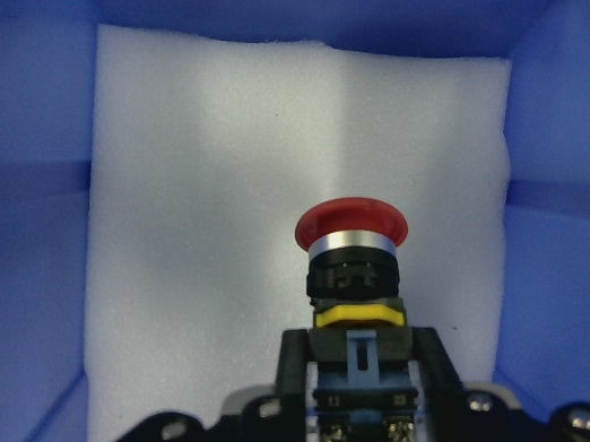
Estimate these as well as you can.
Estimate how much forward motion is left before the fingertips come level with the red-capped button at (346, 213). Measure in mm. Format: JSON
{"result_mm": 9}
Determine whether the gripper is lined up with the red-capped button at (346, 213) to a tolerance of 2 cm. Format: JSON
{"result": false}
